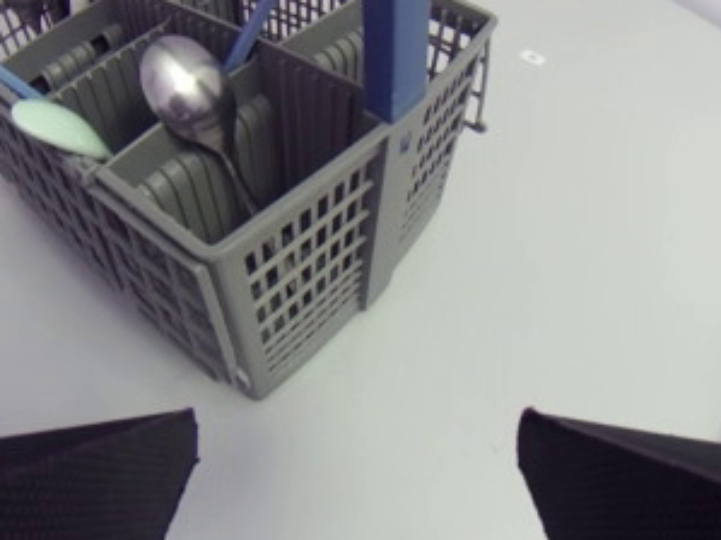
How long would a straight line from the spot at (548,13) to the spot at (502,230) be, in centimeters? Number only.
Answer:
26.0
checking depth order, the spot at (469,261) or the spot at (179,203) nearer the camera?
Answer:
spot at (179,203)
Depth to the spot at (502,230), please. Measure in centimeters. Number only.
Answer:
28.5
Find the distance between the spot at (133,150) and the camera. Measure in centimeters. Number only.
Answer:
15.7
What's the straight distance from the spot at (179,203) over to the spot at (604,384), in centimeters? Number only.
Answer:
20.2
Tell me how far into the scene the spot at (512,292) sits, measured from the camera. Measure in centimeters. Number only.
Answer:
26.4
